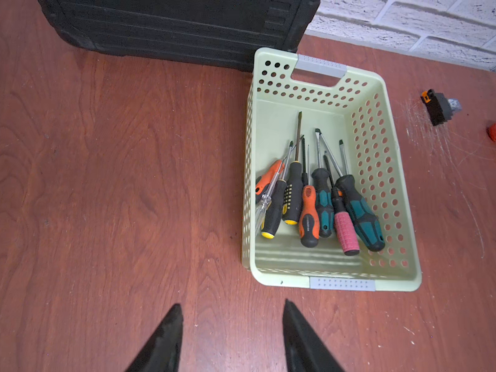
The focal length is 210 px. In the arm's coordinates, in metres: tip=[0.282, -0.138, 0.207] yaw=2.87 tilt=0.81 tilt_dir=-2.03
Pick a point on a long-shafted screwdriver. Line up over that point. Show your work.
Long-shafted screwdriver: at (292, 200)
Going straight down, the gripper lands at: (207, 278)
Gap right in the picture ≈ 0.120 m
Gap up in the picture ≈ 0.100 m
Picture right, in the arm's axes = (cos(yaw), sin(yaw)) = (cos(2.87), sin(2.87)) = (-0.963, 0.268)
Picture up, in the arm's axes = (-sin(yaw), cos(yaw)) = (-0.268, -0.963)
Move = gap right * picture right + gap up * picture up = 0.120 * (-0.963, 0.268) + 0.100 * (-0.268, -0.963) = (-0.142, -0.064) m
Target = tip + move = (0.282, -0.138) + (-0.142, -0.064) = (0.140, -0.202) m
Length of the move = sqrt((-0.142)^2 + (-0.064)^2) = 0.156 m
Already lined up (within 0.02 m)? 0.156 >= 0.02, so no
